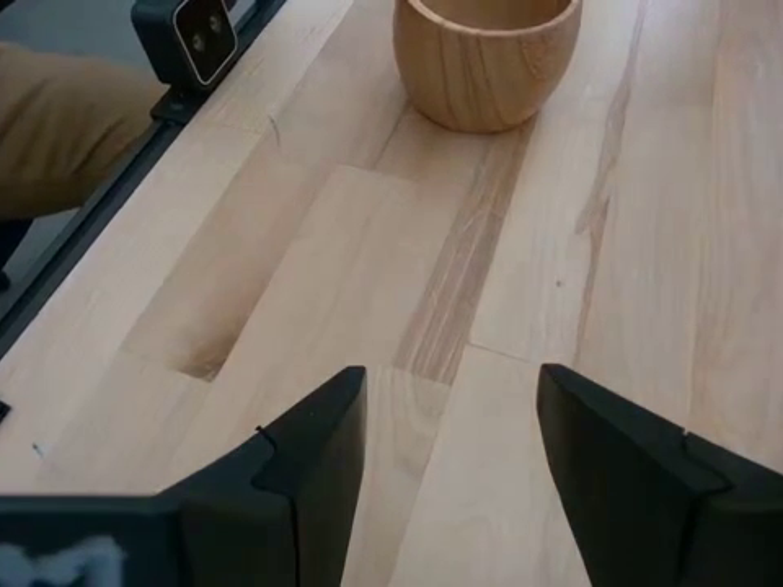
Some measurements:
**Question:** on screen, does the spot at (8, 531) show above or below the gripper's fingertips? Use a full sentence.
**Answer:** In the photo, the spot at (8, 531) is below the gripper's fingertips.

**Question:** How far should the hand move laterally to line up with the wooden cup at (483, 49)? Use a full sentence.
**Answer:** The side offset from the fingertips to the wooden cup at (483, 49) works out to 2.7 centimetres right.

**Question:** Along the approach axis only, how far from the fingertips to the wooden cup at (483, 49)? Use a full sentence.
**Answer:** Looking down the gripper's axis, the fingertips are behind the wooden cup at (483, 49) by 16.7 centimetres.

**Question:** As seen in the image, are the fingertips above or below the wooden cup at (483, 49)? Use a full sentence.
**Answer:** In the image, the fingertips are below the wooden cup at (483, 49).

